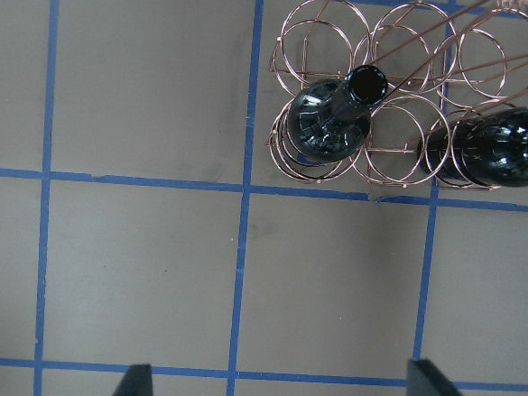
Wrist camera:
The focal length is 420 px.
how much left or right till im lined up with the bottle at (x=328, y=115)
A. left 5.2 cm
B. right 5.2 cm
B. right 5.2 cm
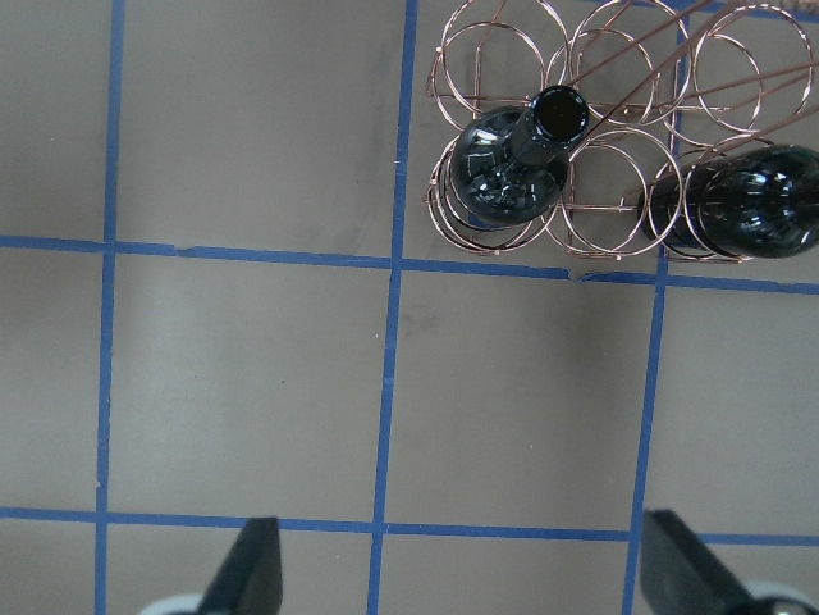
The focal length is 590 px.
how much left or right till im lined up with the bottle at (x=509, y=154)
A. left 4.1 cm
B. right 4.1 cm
B. right 4.1 cm
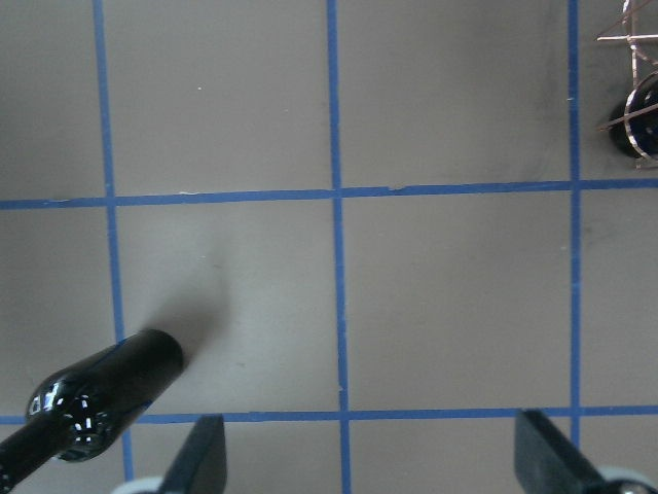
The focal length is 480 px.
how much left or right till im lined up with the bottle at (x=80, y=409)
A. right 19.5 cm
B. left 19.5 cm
B. left 19.5 cm
